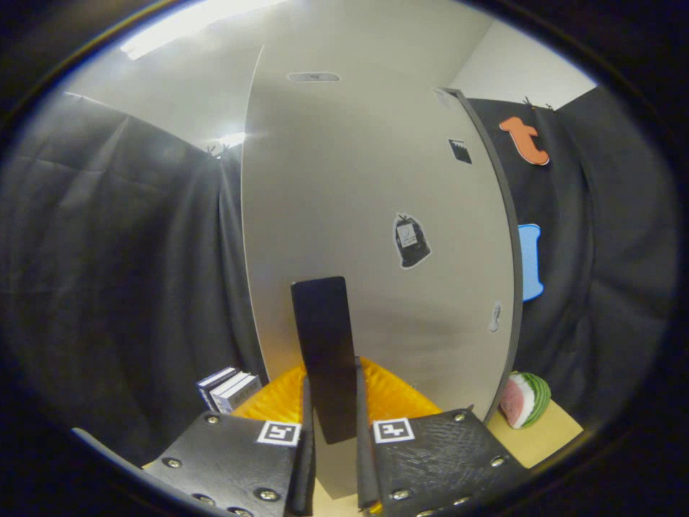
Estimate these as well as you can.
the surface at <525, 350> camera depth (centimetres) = 68.1
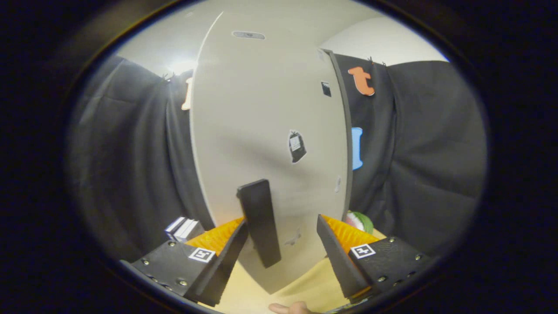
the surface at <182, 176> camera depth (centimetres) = 78.2
